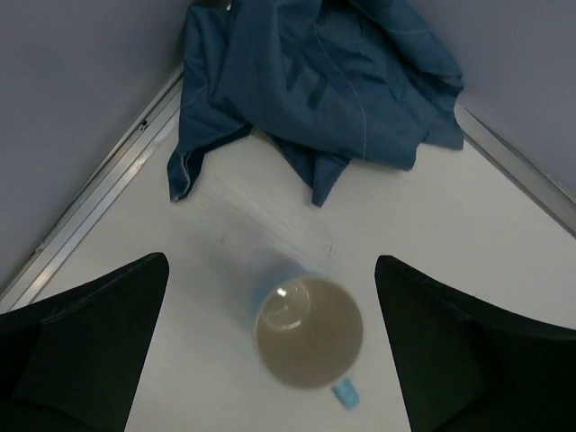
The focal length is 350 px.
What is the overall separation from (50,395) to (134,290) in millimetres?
45

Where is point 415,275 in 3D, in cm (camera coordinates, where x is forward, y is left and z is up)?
(11.4, -4.3, -1.8)

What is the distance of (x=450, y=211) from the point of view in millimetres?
386

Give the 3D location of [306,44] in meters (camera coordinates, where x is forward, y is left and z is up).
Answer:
(0.290, -0.018, 0.147)

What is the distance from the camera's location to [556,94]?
31.2 cm

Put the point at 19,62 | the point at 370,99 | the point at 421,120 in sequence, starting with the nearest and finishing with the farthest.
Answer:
the point at 19,62 < the point at 370,99 < the point at 421,120

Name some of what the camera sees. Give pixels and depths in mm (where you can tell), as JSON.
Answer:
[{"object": "open mug", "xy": [309, 331]}, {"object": "metal rail", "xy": [99, 198], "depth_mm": 323}]

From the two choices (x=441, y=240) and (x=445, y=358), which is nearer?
(x=445, y=358)

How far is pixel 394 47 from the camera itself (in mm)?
341

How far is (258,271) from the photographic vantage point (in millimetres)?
343

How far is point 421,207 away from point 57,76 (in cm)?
34.0

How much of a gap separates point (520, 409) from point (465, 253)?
362 millimetres

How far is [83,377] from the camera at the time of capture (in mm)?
88

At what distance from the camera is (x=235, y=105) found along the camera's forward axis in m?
0.30

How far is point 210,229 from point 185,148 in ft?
0.26

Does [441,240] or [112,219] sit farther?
[441,240]

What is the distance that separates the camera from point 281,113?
0.941ft

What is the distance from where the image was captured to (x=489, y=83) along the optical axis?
0.35 m
